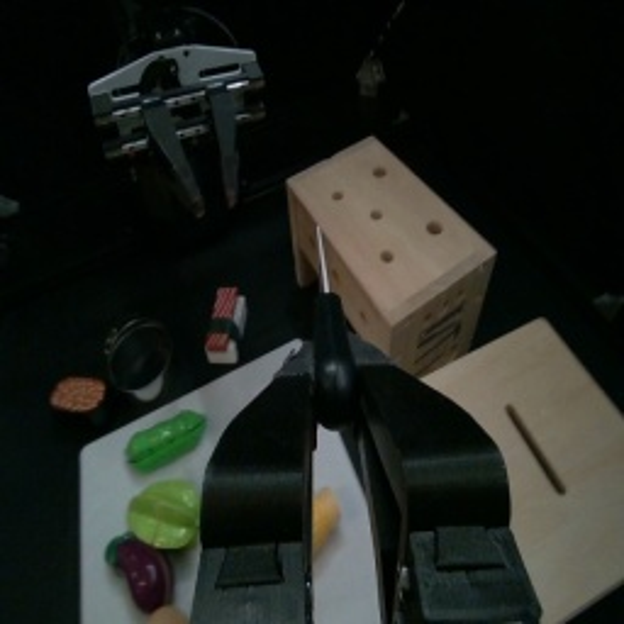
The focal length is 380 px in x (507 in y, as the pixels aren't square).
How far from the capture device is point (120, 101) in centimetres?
29.7

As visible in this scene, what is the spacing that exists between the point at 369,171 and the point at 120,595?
421 mm

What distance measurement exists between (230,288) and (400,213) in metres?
0.239

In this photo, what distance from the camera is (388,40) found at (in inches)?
29.04

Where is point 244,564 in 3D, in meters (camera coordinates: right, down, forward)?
(-0.013, 0.035, 0.070)

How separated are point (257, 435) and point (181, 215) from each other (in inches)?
21.99

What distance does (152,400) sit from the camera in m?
0.474

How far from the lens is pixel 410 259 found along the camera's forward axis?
1.231 ft

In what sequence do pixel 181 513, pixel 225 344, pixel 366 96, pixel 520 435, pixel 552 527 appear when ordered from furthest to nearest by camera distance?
pixel 366 96 → pixel 225 344 → pixel 181 513 → pixel 520 435 → pixel 552 527

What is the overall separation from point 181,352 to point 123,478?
0.138 m

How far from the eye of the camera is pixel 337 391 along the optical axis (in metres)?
0.108

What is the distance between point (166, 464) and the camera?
16.65 inches

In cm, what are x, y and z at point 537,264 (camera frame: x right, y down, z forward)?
(31.7, -4.9, 53.9)

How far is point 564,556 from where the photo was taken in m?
0.250

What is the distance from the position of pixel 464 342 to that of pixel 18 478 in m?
0.521

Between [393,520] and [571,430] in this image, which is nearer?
[393,520]

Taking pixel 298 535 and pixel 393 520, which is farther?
pixel 393 520

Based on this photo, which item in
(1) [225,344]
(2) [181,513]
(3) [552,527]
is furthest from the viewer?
(1) [225,344]

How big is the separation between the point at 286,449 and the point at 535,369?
31.1cm

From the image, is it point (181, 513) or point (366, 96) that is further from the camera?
point (366, 96)

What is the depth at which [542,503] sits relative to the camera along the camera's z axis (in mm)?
268

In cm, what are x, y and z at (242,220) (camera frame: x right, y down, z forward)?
(-12.2, -11.5, 65.5)

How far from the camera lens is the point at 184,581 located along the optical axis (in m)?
0.360
